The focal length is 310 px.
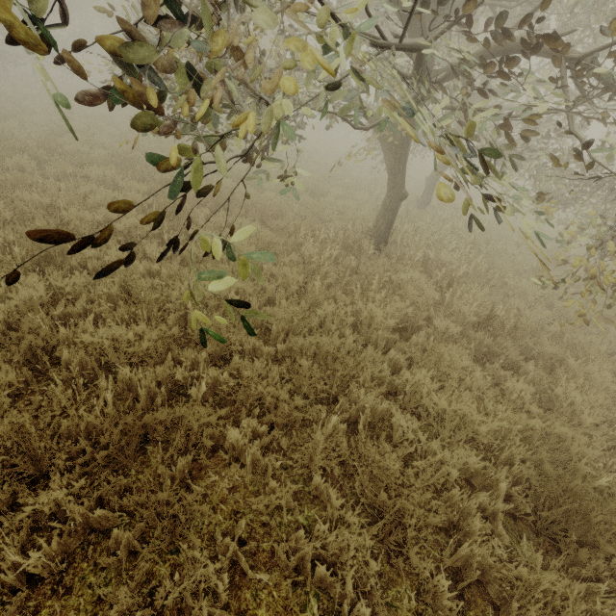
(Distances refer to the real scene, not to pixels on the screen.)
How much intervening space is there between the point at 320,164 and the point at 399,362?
41.4 ft

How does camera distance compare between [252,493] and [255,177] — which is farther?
[255,177]

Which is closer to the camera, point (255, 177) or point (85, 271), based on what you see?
point (255, 177)

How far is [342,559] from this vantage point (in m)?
2.26

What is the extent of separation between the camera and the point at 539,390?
411cm

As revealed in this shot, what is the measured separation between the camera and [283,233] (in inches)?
290

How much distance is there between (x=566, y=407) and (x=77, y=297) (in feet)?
21.2

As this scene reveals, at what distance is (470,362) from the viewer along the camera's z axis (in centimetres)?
419

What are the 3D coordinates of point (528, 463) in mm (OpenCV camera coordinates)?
(2198, 1547, 3064)

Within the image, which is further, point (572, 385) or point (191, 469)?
point (572, 385)

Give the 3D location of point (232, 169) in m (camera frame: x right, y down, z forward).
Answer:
(-2.54, -4.65, 10.37)

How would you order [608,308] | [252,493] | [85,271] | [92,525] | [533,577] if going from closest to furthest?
[533,577]
[92,525]
[252,493]
[85,271]
[608,308]

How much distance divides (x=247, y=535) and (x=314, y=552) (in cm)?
55

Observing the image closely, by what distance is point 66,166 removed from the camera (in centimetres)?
741

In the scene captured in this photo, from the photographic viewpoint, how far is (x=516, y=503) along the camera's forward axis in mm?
2904

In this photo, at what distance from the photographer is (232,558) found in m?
2.31

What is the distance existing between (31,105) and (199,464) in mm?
19234

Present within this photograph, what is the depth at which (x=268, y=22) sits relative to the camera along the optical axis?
1.27 meters

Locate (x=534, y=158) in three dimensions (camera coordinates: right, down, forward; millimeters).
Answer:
(5816, -3840, 7902)

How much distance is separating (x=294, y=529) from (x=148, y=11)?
337 centimetres

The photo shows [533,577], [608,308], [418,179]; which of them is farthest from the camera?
[418,179]

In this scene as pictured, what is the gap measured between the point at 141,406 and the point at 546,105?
16.4 feet

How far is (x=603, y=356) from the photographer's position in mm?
4715
